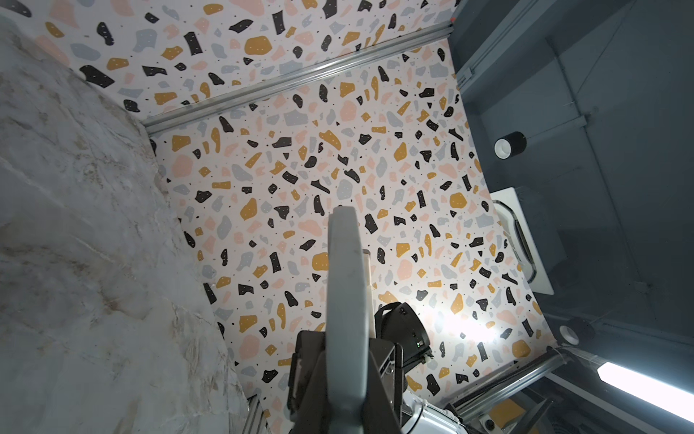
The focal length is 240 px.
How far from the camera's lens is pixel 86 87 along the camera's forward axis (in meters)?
0.440

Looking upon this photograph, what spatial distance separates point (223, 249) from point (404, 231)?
54.5cm

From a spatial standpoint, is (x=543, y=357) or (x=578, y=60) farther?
(x=578, y=60)

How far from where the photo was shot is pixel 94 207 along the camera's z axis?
0.360 m

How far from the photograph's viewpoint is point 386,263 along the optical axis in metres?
0.769

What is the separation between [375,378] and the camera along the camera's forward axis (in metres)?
0.076

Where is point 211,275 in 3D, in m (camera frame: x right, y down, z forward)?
(-0.359, 0.118, 0.667)

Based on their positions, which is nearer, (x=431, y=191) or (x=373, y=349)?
(x=373, y=349)

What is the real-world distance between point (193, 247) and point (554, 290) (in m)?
2.750

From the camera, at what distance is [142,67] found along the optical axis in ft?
1.636

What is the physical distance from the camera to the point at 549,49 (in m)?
2.155

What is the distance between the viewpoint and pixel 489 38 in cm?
218.1

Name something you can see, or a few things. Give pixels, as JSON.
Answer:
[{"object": "pale grey phone case", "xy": [369, 296]}]

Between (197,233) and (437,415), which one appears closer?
(437,415)

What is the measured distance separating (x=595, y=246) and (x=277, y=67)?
318.2cm

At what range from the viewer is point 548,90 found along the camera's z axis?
2.269m

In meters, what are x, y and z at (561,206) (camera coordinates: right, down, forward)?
(2.262, -0.219, 2.504)

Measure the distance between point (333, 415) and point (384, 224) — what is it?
2.376ft
